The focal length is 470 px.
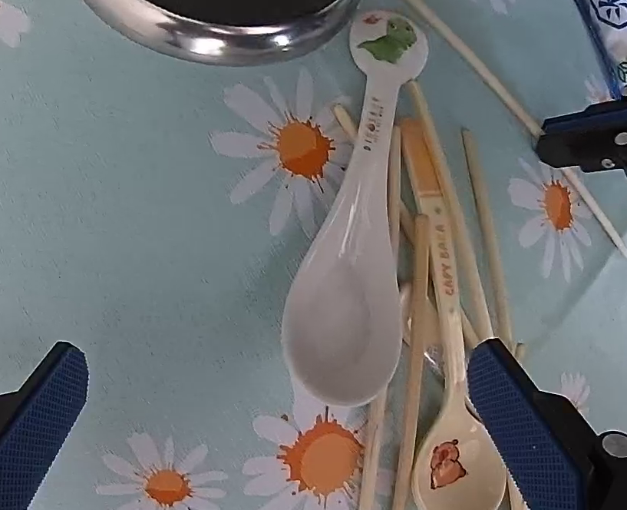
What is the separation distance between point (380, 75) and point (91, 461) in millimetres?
160

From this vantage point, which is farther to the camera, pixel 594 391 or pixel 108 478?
pixel 594 391

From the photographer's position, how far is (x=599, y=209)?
0.736ft

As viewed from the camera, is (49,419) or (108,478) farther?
(108,478)

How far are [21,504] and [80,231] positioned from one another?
3.15 inches

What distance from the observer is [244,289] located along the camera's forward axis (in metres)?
0.145

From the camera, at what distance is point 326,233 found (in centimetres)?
15.2

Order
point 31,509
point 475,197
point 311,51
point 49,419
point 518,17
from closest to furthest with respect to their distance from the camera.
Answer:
point 49,419, point 31,509, point 311,51, point 475,197, point 518,17

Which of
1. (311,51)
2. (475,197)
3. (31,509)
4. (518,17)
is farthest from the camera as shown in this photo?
(518,17)

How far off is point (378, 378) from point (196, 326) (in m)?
0.057

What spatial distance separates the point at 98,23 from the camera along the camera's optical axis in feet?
0.426

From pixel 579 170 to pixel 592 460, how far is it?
0.191 metres

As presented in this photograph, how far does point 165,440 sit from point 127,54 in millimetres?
122

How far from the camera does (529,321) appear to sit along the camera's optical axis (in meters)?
0.195

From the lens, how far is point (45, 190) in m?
0.122

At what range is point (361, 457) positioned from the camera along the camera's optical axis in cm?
15.7

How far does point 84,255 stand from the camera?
0.126 m

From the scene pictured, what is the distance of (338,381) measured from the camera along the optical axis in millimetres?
139

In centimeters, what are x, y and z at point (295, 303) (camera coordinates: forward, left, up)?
(14.4, 0.6, -1.5)

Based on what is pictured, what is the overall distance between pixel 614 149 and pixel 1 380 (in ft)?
0.743

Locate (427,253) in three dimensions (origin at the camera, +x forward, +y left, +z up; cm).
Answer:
(16.2, -4.0, 0.0)

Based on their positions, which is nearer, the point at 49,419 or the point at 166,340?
the point at 49,419

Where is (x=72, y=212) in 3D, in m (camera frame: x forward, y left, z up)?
(0.125, 0.070, 0.011)
